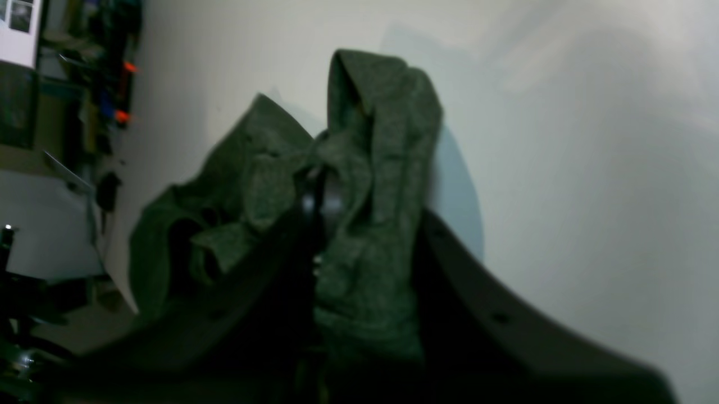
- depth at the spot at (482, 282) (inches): 2.7
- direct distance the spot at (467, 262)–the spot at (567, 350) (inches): 1.1
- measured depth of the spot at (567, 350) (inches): 1.9
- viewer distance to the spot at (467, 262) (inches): 3.0
